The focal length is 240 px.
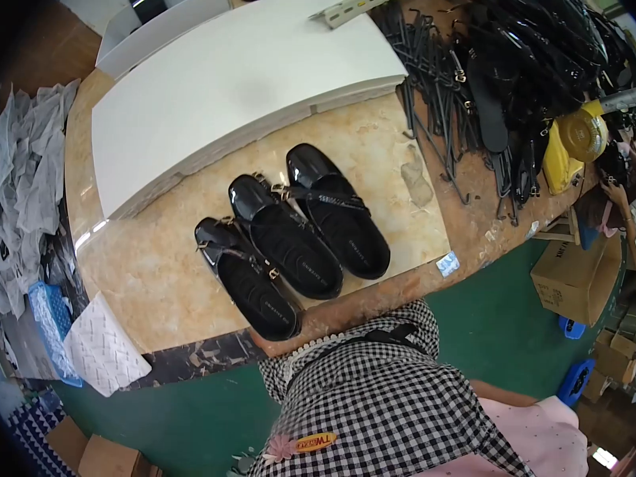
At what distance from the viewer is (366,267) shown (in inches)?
13.87

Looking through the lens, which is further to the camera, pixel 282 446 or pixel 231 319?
pixel 231 319

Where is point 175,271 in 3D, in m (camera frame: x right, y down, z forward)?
(-0.256, 0.056, 0.382)

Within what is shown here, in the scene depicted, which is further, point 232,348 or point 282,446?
point 232,348

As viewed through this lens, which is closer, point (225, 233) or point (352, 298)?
point (225, 233)

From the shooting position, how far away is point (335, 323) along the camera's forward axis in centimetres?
39.7

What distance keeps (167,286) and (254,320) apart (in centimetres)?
18.9

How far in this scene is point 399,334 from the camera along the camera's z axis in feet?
1.285

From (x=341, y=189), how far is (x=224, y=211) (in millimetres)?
191

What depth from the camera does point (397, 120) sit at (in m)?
0.366

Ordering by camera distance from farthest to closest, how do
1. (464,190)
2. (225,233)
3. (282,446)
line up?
(464,190) → (225,233) → (282,446)

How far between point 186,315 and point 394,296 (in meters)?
0.377

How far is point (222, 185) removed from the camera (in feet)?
1.225

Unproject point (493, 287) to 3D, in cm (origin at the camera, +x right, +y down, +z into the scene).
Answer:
(102.8, 28.3, 114.8)

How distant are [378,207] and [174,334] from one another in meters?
0.445

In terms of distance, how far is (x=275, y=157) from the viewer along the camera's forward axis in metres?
0.372

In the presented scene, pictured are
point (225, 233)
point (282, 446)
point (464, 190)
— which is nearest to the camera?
point (282, 446)

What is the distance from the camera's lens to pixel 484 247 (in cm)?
39.4

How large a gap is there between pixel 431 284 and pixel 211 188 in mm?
417

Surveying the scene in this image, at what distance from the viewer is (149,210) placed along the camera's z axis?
0.368 m

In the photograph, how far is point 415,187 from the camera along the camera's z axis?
14.79 inches

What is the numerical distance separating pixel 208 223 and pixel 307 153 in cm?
18.4

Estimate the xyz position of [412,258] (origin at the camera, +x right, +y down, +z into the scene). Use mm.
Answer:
(157, 33, 384)
